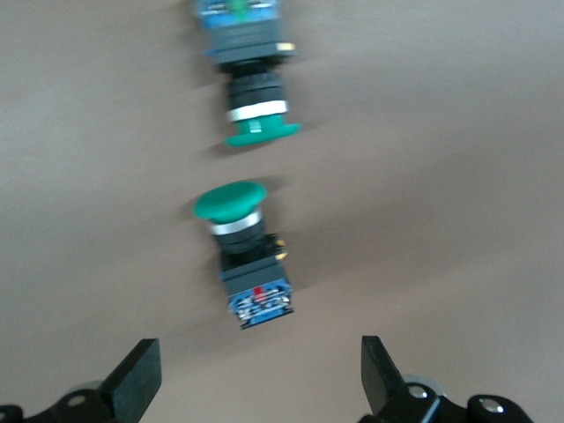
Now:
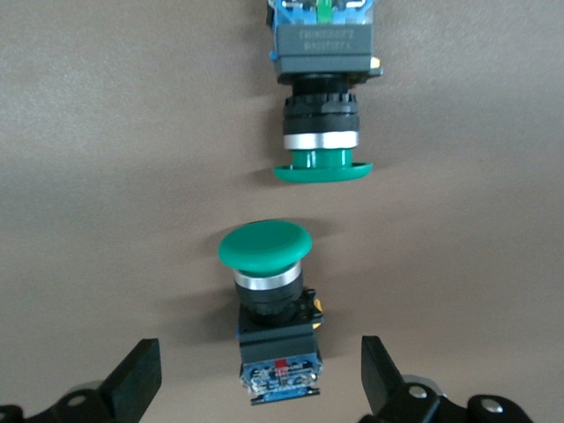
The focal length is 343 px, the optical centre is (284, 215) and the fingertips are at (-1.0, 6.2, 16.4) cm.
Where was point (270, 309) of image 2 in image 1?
[241, 248]
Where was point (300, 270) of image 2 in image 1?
[262, 217]
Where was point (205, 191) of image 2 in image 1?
[176, 168]
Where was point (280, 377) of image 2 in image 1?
[260, 302]
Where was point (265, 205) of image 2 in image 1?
[226, 171]
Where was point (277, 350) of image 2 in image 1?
[253, 280]
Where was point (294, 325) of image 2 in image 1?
[262, 258]
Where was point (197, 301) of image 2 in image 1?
[185, 259]
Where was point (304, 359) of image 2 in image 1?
[276, 285]
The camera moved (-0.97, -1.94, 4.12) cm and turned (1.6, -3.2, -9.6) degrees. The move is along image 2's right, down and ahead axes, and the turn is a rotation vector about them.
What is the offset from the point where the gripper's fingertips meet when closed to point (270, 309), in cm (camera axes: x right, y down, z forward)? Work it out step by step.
Same point in image 1: (241, 248)
Lens distortion: small
With the camera's turn undone = (241, 248) rotated by (-1.6, 3.2, 9.6) degrees = (254, 251)
Disparity in y = 251 - 309 = -58 px
Pixels from centre = 251 - 215 = 36 px
Depth = (focal length * move down - pixels from centre * move ahead) / disparity = (343 * (-1.94) - 36 * 4.12) / (-58) = (-665.42 - 148.32) / (-58) = -813.74 / (-58) = 14.0 cm
Right of the camera = (x - centre x) * depth / focal length = (270 - 284) * 14.0 / 343 = -0.6 cm
Down from the camera = (y - centre y) * depth / focal length = (309 - 215) * 14.0 / 343 = 3.8 cm
Offset = (right, down, depth) - fingertips = (-0.6, 3.8, 14.0) - (-1.0, 6.2, 16.4) = (0.4, -2.4, -2.4) cm
Between the fingers? no
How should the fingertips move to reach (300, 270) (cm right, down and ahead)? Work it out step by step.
Same point in image 1: (262, 217)
Lens distortion: small
With the camera's turn undone = (262, 217) rotated by (-1.6, 3.2, 9.6) degrees = (280, 224)
Disparity in y = 224 - 270 = -46 px
Pixels from centre = 224 - 215 = 9 px
Depth = (focal length * move down - pixels from centre * move ahead) / disparity = (343 * (-1.94) - 9 * 4.12) / (-46) = (-665.42 - 37.08) / (-46) = -702.5 / (-46) = 15.3 cm
Right of the camera = (x - centre x) * depth / focal length = (300 - 284) * 15.3 / 343 = 0.7 cm
Down from the camera = (y - centre y) * depth / focal length = (270 - 215) * 15.3 / 343 = 2.5 cm
Offset = (right, down, depth) - fingertips = (0.7, 2.5, 15.3) - (-1.0, 6.2, 16.4) = (1.7, -3.7, -1.1) cm
Between the fingers? no
